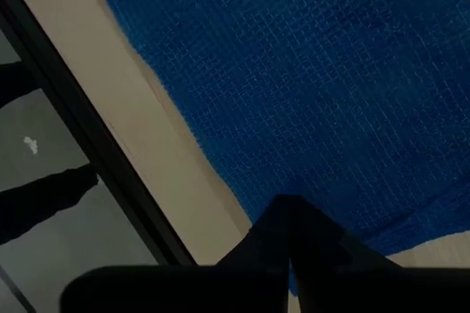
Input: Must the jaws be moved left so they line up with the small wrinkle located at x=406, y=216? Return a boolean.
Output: false
